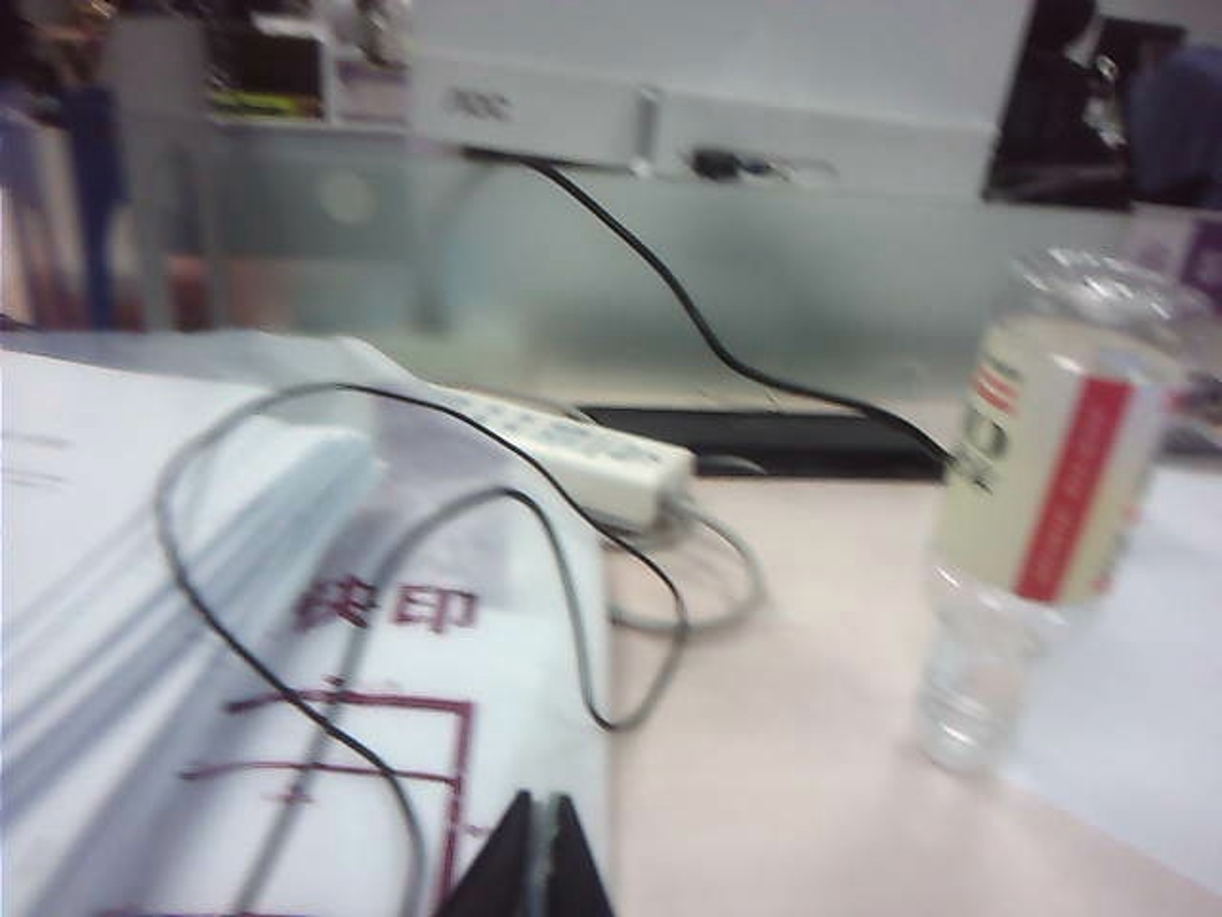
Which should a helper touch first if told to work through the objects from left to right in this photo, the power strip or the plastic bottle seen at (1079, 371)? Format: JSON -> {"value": "the power strip"}
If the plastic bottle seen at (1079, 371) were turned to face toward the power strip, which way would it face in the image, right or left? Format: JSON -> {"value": "left"}
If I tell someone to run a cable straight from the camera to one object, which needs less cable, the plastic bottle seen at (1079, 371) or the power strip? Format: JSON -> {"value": "the plastic bottle"}
